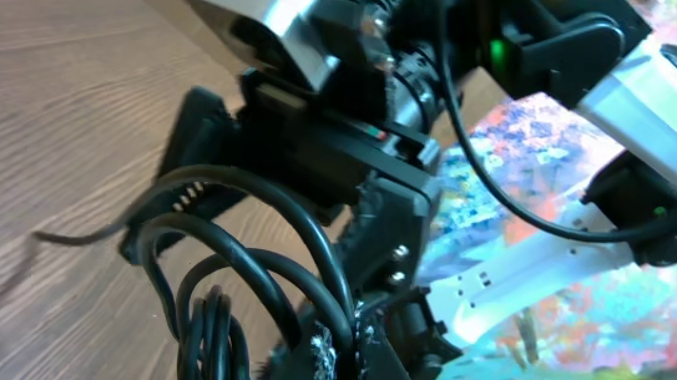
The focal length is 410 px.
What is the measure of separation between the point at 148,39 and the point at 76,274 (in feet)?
1.800

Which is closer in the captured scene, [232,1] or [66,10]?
[232,1]

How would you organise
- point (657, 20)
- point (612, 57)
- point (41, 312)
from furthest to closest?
point (657, 20) > point (41, 312) > point (612, 57)

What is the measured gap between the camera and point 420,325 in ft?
1.364

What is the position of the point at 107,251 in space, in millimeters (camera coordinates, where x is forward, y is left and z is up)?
(428, 240, -64)

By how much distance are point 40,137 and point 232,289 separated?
0.915 ft

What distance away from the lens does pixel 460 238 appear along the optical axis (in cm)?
104.7

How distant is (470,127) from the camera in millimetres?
919

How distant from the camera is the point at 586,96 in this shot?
23.0 centimetres

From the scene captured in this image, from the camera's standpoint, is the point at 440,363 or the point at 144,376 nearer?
the point at 144,376

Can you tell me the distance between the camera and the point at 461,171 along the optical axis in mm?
974

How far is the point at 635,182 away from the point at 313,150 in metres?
0.329

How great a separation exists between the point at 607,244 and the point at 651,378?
0.988m

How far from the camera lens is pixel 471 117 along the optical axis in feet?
2.982

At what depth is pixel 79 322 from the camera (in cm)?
36.3

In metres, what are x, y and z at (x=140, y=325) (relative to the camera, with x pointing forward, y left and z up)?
(0.397, 0.192, -0.132)

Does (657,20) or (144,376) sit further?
(657,20)

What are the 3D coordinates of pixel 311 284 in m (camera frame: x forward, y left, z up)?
(0.091, 0.006, -0.021)

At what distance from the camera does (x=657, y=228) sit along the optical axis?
32.0 cm

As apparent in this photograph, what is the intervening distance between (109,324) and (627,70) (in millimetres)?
457

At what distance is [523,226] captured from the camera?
3.283 ft

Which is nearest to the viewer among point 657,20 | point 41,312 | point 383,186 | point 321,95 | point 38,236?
point 383,186

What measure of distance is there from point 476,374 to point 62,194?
1.104 m
